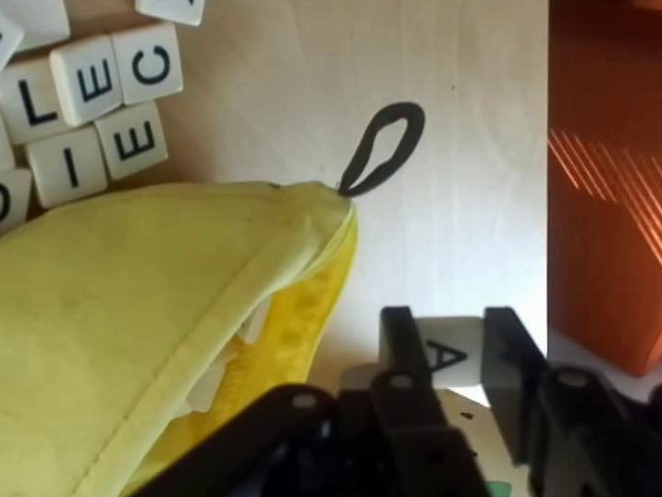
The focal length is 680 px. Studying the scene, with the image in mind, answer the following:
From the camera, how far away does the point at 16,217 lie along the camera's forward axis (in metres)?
0.17

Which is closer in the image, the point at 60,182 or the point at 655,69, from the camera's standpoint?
the point at 60,182

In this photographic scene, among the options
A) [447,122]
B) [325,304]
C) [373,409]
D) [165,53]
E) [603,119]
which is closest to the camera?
[373,409]

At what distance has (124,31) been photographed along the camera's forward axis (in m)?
0.17

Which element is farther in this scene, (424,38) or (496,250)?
(496,250)

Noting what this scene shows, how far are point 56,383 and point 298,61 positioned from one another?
12.5 centimetres

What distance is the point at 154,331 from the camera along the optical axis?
0.543 feet

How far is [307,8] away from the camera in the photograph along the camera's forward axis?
218mm

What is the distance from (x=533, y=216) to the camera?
387mm

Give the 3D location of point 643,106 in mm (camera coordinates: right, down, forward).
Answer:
(465, -210, 1019)

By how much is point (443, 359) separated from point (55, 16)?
12.3 cm

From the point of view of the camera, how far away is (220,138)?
21.1 centimetres

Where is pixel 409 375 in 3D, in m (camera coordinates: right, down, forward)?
(0.015, 0.024, 0.127)

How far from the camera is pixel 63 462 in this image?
0.16 meters

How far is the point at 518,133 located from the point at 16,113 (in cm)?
24.8

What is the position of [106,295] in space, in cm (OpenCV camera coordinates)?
(-5.5, 1.2, 16.4)

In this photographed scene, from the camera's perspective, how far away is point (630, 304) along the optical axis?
1.28 m

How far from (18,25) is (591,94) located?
1030 mm

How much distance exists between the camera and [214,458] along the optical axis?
0.337 ft

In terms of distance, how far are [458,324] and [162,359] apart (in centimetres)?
7.3

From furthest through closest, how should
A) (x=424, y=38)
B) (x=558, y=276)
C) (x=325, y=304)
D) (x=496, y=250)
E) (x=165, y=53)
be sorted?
(x=558, y=276) → (x=496, y=250) → (x=424, y=38) → (x=325, y=304) → (x=165, y=53)

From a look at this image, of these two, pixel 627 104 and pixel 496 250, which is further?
pixel 627 104

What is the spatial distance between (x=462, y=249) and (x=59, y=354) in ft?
0.74
